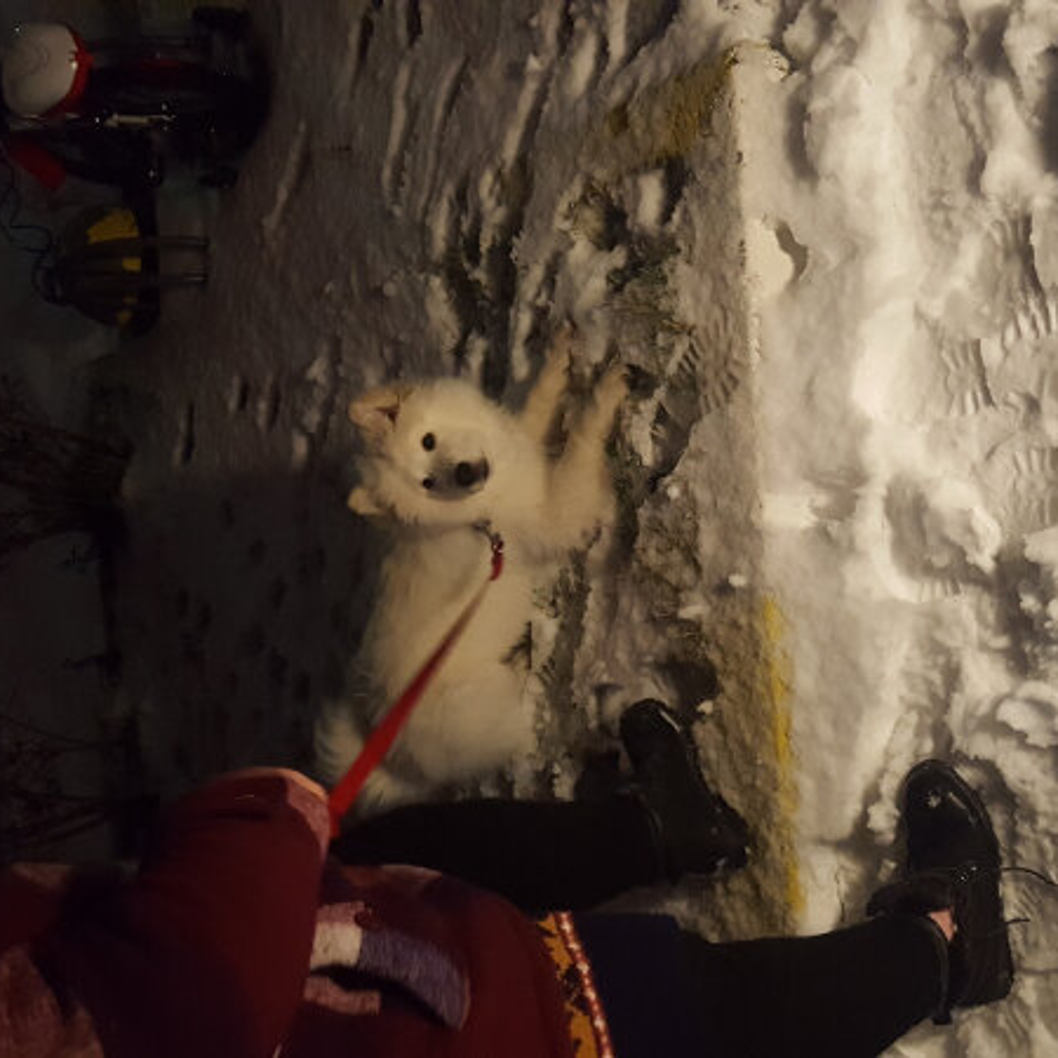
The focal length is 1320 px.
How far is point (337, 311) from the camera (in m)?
2.132
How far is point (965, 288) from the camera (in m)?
1.425
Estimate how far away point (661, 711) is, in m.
1.614
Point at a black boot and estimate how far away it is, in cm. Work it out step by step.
Position in the image: (953, 882)
Edges: (925, 762), (981, 1005)
Span in the image = √((981 − 925)² + (1005 − 762)²) = 249 px
True span ≈ 27.2 cm
Distance from the camera = focal length × true span / span in the image = 1320 × 27.2 / 249 = 144.2 cm
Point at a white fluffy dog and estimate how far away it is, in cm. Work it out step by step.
Position in the image: (445, 563)
Edges: (398, 802), (563, 337)
Span in the image = √((563 − 398)² + (802 − 337)²) = 493 px
True span ≈ 64.6 cm
Distance from the camera = focal length × true span / span in the image = 1320 × 64.6 / 493 = 173.0 cm
